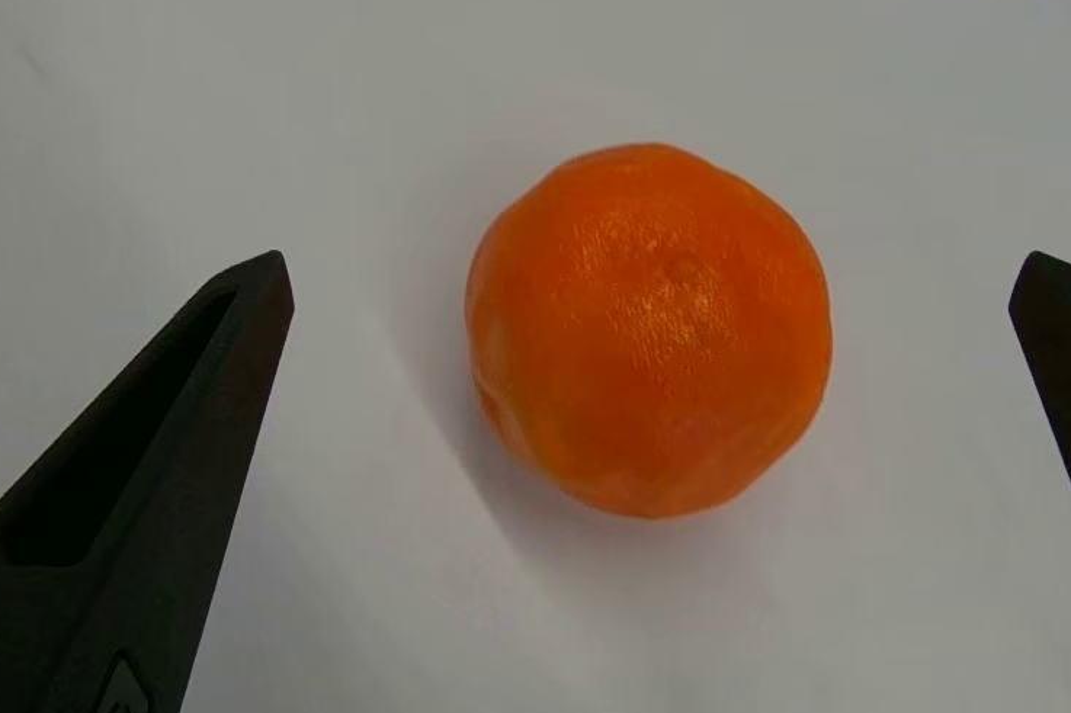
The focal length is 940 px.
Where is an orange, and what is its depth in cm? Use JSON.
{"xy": [647, 307], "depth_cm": 17.6}
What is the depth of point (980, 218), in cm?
28.2
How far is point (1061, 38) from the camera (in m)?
0.322
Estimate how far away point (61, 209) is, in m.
0.241
